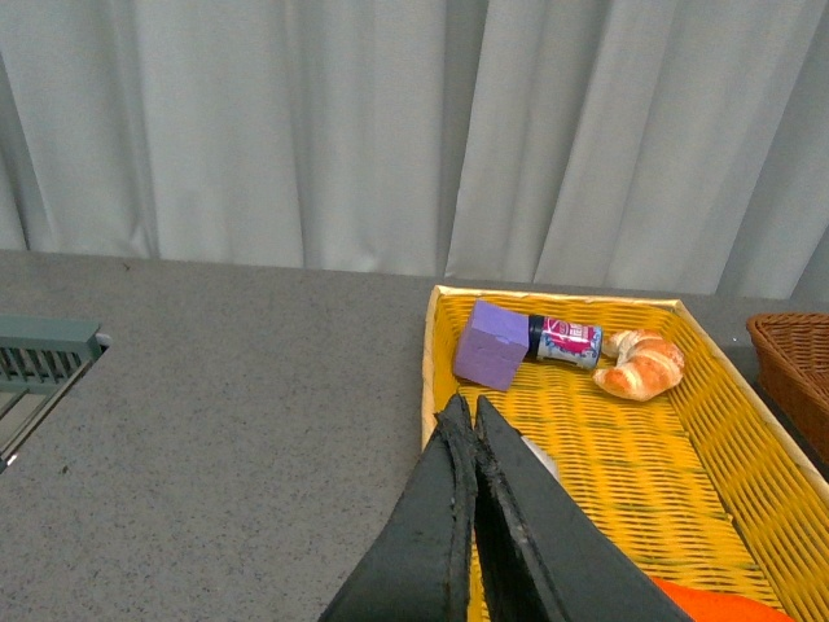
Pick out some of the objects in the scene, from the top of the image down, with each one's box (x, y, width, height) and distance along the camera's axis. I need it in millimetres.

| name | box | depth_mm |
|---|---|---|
| yellow crate | [422, 286, 407, 336] | 438 |
| purple box | [453, 299, 75, 92] | 491 |
| brown wicker basket | [747, 312, 82, 151] | 574 |
| purple can | [528, 315, 74, 54] | 533 |
| gray dish rack | [0, 315, 104, 158] | 576 |
| croissant | [592, 329, 92, 73] | 499 |

